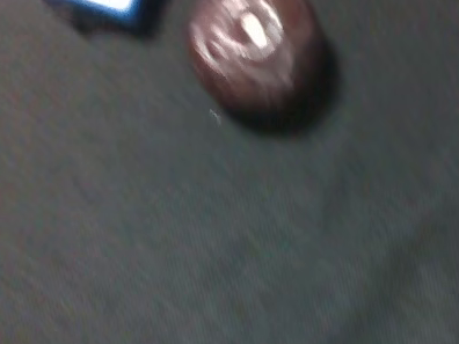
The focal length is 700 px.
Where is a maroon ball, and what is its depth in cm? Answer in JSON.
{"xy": [257, 44], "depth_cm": 29.1}
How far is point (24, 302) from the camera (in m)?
0.350
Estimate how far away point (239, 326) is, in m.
0.348
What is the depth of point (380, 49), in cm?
33.7
